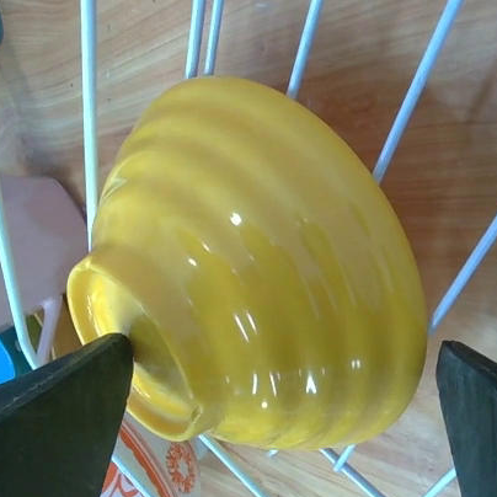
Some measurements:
Suppose a robot drags the red-rimmed whitish cup a little to the left. Relative to the image, is that toward the centre or away from the centre? Answer: Away from the centre
From the middle of the image, which direction, right or left, should a sideways sweep go so that it reaches the border having never met the red-rimmed whitish cup? Answer: Right
